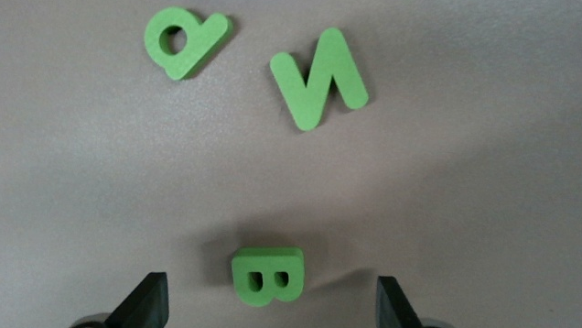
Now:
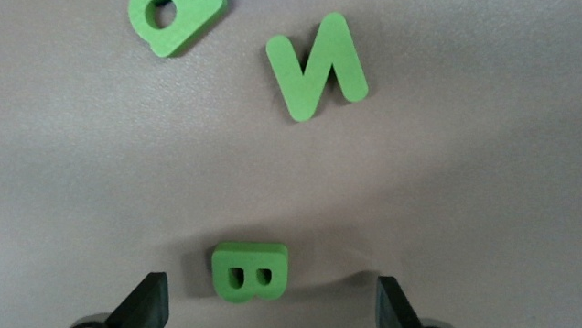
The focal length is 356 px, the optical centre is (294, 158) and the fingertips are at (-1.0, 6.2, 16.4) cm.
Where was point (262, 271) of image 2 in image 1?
[279, 274]
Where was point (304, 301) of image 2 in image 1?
[321, 301]
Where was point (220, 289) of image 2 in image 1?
[240, 292]
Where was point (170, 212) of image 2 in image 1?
[191, 222]
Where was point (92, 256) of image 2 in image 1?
[123, 267]
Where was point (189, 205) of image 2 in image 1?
[208, 214]
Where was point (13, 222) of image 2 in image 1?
[51, 238]
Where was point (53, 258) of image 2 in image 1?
[88, 270]
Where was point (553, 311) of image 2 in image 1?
[569, 304]
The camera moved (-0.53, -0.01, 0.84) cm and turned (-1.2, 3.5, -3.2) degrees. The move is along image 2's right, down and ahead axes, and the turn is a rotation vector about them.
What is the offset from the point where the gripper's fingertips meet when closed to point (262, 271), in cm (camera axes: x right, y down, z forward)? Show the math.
Match in image 1: (279, 274)
Lens distortion: small
Without the rotation = (279, 274) rotated by (1.2, -3.5, 3.2) degrees = (251, 265)
Shift in x = 251 - 262 = -11 px
Pixels from centre = 251 - 294 = -43 px
Depth = (focal length * move right - pixels from centre * move ahead) / shift = (356 * (-0.53) - (-43) * 0.84) / (-11) = (-188.68 - (-36.12)) / (-11) = -152.56 / (-11) = 13.9 cm
Right of the camera = (x - centre x) * depth / focal length = (262 - 294) * 13.9 / 356 = -1.2 cm
Down from the camera = (y - centre y) * depth / focal length = (271 - 158) * 13.9 / 356 = 4.4 cm
Offset = (right, down, depth) - fingertips = (-1.2, 4.4, 13.9) - (-1.0, 6.2, 16.4) = (-0.2, -1.8, -2.5) cm
Would the fingertips close on that exact spot? no
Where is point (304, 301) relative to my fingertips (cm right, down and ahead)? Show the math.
Match in image 1: (321, 301)
Lens distortion: small, but the shift is too small to rely on once the turn is undone
Depth ~ 15.6 cm
Right of the camera = (x - centre x) * depth / focal length = (304 - 294) * 15.6 / 356 = 0.4 cm
Down from the camera = (y - centre y) * depth / focal length = (301 - 158) * 15.6 / 356 = 6.3 cm
Offset = (right, down, depth) - fingertips = (0.4, 6.3, 15.6) - (-1.0, 6.2, 16.4) = (1.4, 0.1, -0.8) cm
Would the fingertips close on that exact spot? yes
